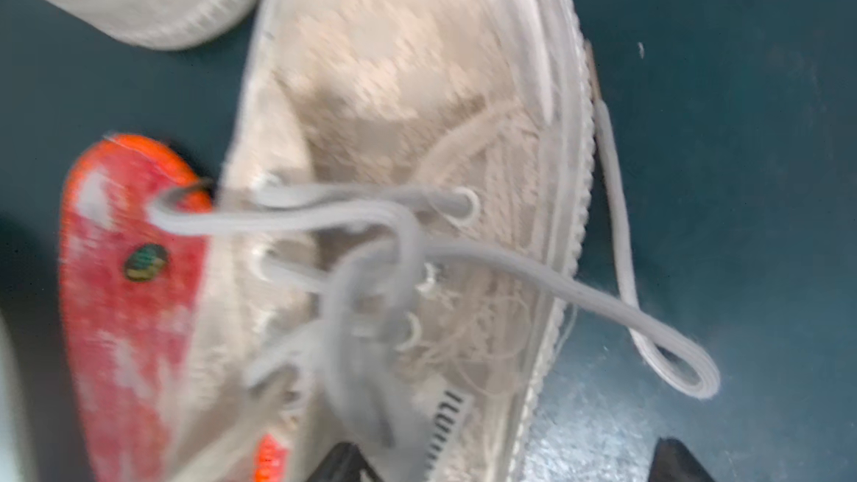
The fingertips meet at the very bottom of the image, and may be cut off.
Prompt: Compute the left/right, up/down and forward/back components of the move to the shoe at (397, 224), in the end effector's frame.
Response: 0.8 in to the left / 1.3 in up / 1.3 in forward

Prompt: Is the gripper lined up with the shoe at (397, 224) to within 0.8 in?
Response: No

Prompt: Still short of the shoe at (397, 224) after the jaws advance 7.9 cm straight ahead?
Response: No

